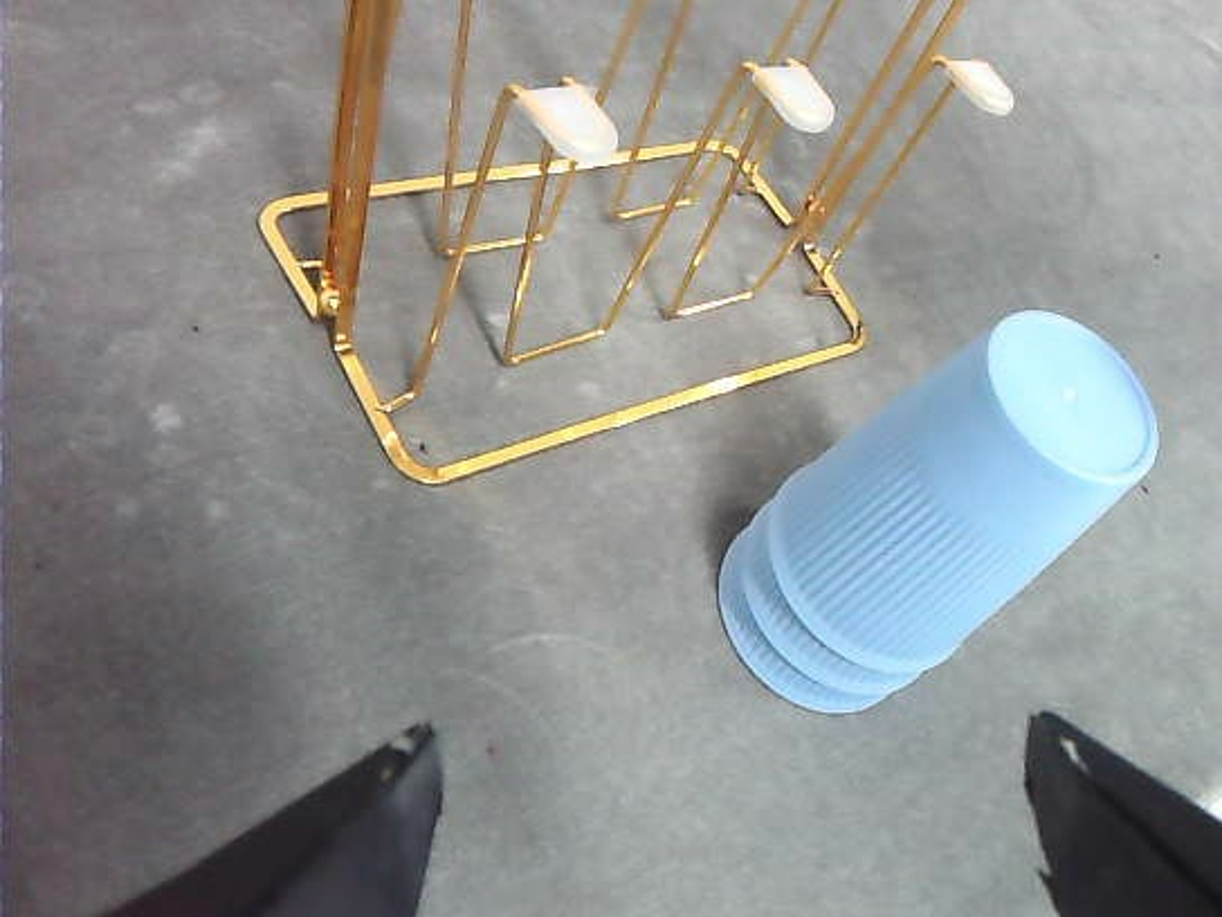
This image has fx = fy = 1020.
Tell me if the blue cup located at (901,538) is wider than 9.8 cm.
no
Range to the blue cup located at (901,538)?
11.8 in
